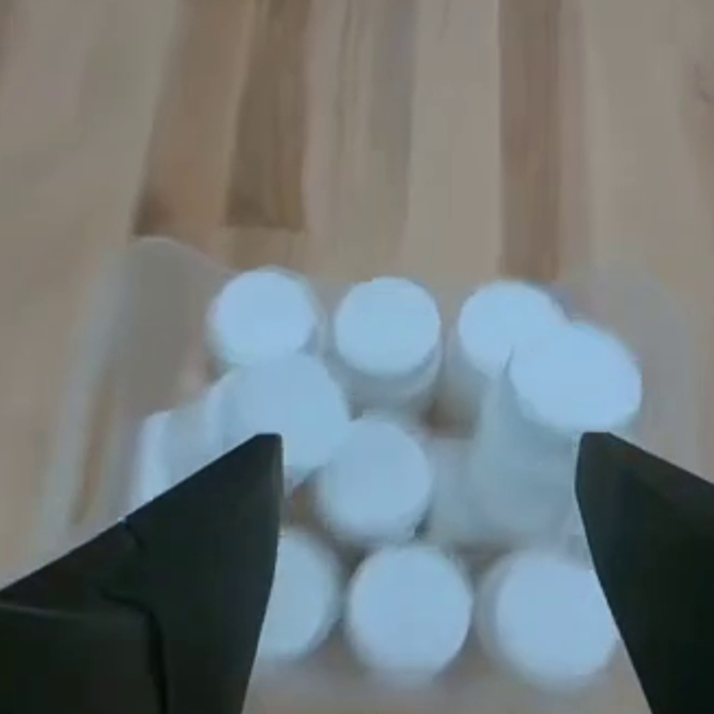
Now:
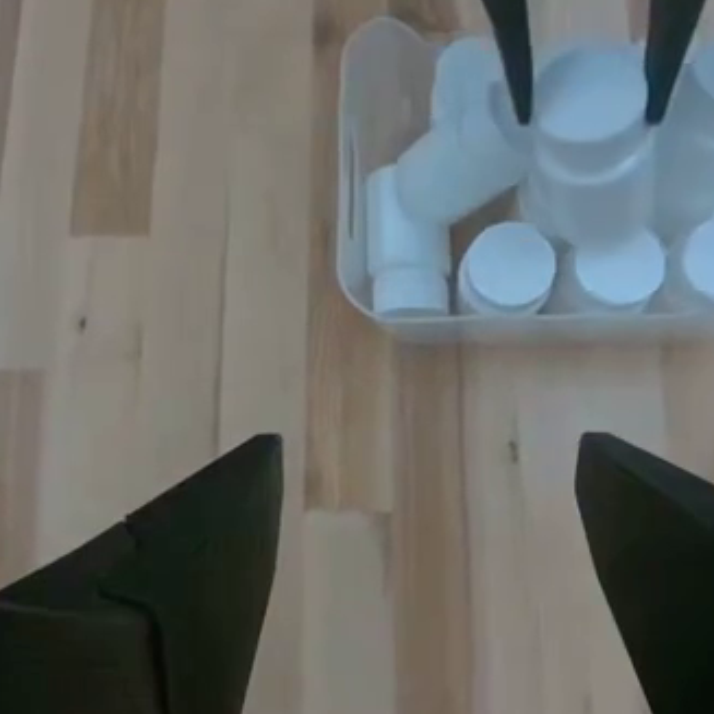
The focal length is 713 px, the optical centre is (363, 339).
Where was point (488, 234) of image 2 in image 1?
hidden
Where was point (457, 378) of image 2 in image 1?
hidden
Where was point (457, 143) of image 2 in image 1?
[202, 425]
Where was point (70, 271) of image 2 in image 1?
out of view
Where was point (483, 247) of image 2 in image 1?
hidden
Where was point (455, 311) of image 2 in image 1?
hidden
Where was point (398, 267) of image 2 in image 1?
hidden
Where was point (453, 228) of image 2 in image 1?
hidden
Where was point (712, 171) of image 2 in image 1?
[542, 492]
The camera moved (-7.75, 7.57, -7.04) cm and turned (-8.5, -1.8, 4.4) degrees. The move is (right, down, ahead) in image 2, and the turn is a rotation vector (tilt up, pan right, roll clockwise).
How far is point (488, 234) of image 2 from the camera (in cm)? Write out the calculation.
In image 1: hidden, so can't triangulate
Estimated depth ≈ 29.1 cm
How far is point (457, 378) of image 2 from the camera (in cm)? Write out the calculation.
In image 1: hidden, so can't triangulate
Estimated depth ≈ 35.4 cm
